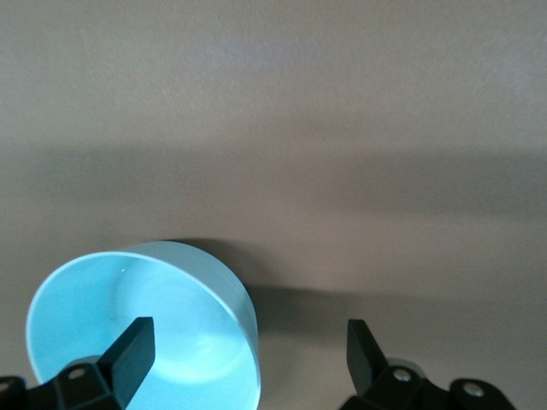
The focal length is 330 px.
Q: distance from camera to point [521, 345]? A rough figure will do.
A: roughly 7 in
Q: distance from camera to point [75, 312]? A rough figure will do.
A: roughly 7 in
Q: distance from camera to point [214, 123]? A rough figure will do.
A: roughly 7 in
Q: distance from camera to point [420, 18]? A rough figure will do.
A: roughly 6 in
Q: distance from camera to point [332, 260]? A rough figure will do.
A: roughly 7 in
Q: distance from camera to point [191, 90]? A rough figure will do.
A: roughly 6 in
